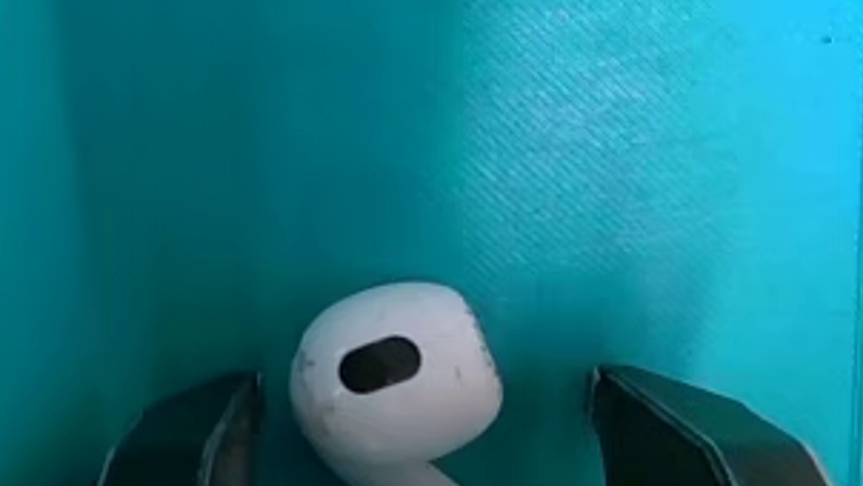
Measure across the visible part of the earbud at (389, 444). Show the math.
Physical size ≈ 1.4 cm
Edges: (318, 457), (489, 427)
Size in the image = √((489 − 318)² + (457 − 427)²) = 174 px
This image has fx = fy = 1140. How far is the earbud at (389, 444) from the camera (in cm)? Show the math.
Distance from the camera = focal length × physical size / size in the image = 1140 × 1.4 / 174 = 9.2 cm
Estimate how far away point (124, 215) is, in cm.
9.6
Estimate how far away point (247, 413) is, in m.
0.087
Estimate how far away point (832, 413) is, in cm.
10.5
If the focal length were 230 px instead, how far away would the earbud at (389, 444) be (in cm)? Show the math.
Distance from the camera = focal length × physical size / size in the image = 230 × 1.4 / 174 = 1.9 cm
